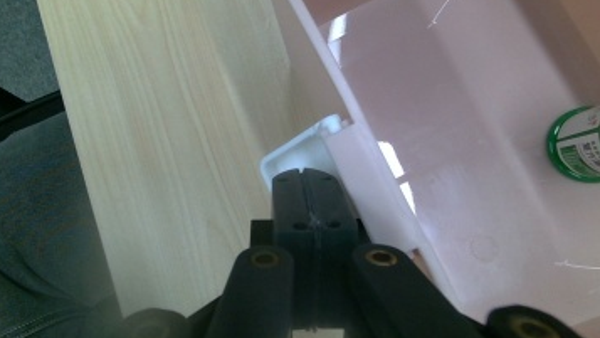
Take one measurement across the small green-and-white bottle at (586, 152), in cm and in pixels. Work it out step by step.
Real span ≈ 3.6 cm
Edge pixels: (586, 106), (586, 182)
Span in the image = 182 - 106 = 76 px
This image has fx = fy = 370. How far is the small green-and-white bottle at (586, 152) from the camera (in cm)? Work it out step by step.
Distance from the camera = focal length * real span / span in the image = 370 * 3.6 / 76 = 17.5 cm
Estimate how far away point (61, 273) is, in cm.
32.6
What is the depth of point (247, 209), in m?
0.219
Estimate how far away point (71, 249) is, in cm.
32.3
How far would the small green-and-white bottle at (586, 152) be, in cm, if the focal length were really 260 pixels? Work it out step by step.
Distance from the camera = focal length * real span / span in the image = 260 * 3.6 / 76 = 12.3 cm
